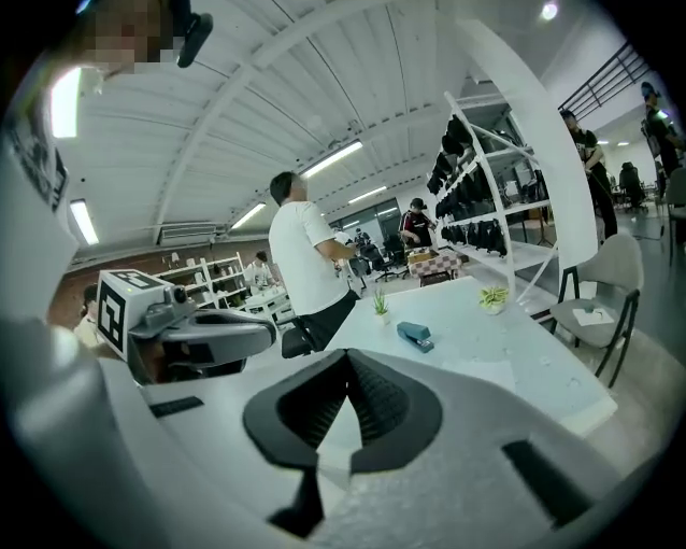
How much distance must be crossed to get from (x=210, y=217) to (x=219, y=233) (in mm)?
547

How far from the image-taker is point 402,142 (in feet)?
8.95

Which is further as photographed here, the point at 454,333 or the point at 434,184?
the point at 434,184

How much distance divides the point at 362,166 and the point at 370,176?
693mm

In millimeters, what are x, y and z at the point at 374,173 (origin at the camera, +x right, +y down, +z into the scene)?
(889, -2826, 4040)

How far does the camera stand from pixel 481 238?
1.13 m

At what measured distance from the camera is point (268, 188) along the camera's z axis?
10.458 feet

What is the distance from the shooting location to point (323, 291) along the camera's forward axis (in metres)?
0.88

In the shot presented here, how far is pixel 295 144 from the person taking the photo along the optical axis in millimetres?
2140

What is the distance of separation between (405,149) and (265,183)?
3256 millimetres

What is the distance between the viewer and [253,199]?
3.38 m

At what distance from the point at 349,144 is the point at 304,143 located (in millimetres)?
780

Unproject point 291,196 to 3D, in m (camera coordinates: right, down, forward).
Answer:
(-0.315, -0.478, 0.908)

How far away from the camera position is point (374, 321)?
25.23 inches

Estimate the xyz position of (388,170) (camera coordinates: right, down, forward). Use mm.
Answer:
(1294, -2942, 4000)

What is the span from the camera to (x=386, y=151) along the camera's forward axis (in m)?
3.01

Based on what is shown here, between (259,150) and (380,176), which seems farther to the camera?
(380,176)

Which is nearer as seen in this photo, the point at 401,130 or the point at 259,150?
the point at 259,150

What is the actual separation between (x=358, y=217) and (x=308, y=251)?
15.542ft

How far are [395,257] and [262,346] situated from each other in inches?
178.64

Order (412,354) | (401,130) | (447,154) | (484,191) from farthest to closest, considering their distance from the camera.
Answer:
(401,130), (447,154), (484,191), (412,354)

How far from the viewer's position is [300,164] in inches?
107.16

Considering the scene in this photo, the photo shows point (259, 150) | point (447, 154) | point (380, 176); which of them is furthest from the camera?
point (380, 176)
